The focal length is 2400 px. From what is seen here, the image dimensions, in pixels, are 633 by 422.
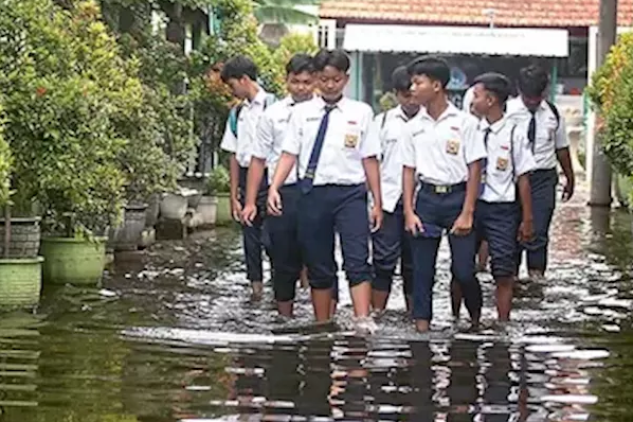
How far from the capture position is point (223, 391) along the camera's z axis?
12549mm

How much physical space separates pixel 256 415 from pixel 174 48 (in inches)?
510

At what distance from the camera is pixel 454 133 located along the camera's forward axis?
1576 cm

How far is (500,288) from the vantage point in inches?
653

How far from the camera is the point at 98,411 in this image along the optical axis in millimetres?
11645

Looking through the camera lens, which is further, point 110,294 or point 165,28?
point 165,28

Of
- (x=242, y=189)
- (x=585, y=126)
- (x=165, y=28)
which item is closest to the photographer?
(x=242, y=189)

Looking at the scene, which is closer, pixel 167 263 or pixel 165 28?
pixel 167 263

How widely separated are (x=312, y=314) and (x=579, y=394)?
4434 millimetres

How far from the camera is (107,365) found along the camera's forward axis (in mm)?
13653

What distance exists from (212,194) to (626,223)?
16.7ft

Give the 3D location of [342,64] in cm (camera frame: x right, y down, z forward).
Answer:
(17, -96, 1574)

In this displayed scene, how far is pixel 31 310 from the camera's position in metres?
16.8

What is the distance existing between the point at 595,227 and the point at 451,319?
39.9ft

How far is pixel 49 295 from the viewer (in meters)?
18.0

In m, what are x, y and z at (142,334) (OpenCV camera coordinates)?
(-1.12, 0.79, 15.39)

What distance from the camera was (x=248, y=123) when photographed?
1791 cm

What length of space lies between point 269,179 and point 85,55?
1.90 meters

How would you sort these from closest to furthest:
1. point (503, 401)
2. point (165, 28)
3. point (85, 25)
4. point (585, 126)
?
point (503, 401)
point (85, 25)
point (165, 28)
point (585, 126)

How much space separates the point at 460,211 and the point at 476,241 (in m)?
0.59

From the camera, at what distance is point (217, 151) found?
30.1 m

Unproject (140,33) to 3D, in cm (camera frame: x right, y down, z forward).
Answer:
(-175, -176, 2390)

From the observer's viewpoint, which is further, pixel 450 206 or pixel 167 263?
pixel 167 263
